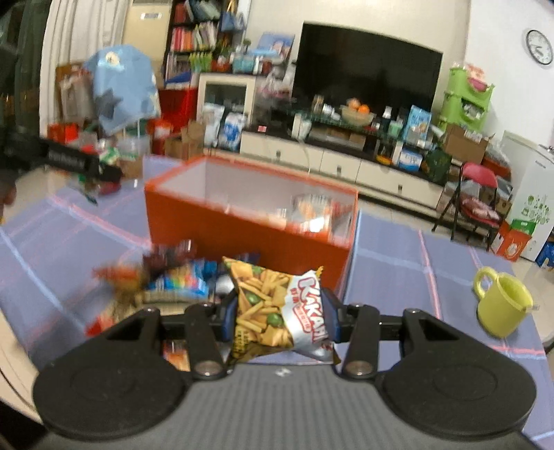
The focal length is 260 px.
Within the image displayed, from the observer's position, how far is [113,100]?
1.084 m

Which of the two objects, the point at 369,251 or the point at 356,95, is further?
the point at 356,95

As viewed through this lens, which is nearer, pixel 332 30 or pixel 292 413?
pixel 292 413

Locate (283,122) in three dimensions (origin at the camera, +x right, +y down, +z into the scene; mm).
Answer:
(-25, -802, 1796)

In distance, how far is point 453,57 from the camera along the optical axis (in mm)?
1460

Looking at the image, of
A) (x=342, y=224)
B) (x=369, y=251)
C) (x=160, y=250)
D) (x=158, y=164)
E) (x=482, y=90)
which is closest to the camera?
(x=160, y=250)

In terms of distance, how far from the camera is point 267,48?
1.859m

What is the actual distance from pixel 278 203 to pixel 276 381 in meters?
0.422

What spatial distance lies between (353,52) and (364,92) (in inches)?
12.65

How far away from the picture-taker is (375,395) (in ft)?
0.152

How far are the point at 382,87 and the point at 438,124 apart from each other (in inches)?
22.83

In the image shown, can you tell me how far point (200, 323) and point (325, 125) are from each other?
1.770m

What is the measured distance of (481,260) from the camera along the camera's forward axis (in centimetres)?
49.2

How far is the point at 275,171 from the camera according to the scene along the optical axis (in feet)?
1.450

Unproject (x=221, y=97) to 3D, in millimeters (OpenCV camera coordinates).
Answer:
(-511, -1045, 1794)

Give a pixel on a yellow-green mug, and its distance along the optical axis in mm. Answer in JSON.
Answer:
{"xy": [501, 304], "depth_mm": 286}

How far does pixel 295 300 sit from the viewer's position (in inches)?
4.74

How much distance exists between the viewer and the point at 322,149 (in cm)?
158.1
